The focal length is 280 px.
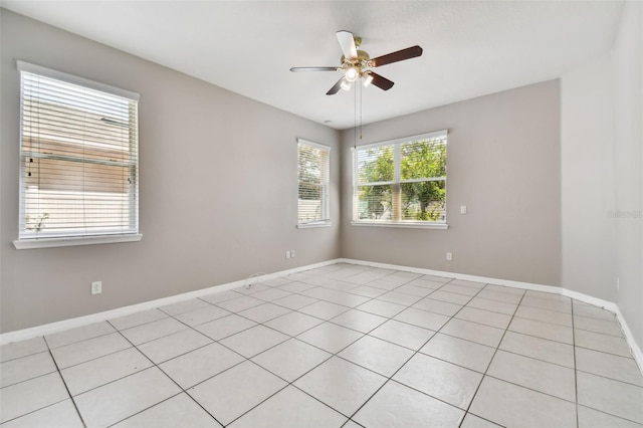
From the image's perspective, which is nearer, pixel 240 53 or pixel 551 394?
pixel 551 394

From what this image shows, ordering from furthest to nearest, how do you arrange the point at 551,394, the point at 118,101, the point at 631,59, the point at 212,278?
the point at 212,278 > the point at 118,101 > the point at 631,59 > the point at 551,394

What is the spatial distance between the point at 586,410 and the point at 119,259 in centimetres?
390

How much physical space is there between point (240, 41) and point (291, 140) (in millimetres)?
2168

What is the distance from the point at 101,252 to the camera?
283 cm

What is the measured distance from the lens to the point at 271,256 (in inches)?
179

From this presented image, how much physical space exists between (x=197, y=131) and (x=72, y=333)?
2.47 m

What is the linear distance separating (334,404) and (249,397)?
0.51m

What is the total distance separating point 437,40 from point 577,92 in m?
2.06

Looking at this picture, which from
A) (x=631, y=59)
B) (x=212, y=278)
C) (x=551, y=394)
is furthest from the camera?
(x=212, y=278)

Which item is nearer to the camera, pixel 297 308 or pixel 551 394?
pixel 551 394

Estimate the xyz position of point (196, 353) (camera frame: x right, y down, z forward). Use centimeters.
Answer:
(-98, 109, 219)

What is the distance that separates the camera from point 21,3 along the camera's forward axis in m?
2.27

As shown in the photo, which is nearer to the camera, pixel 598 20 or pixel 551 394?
pixel 551 394

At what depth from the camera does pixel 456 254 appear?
4.45 meters

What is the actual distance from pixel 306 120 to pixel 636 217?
14.6ft

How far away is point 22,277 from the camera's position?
95.3 inches

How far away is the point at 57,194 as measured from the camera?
259 centimetres

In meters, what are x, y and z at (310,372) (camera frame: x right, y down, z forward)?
(-0.07, 1.09, 1.93)

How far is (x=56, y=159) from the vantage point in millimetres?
2592

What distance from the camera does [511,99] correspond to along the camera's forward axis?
394 cm

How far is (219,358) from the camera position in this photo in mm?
2115

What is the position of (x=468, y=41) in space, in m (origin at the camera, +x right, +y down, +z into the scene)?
(1.47, -1.72, 2.79)
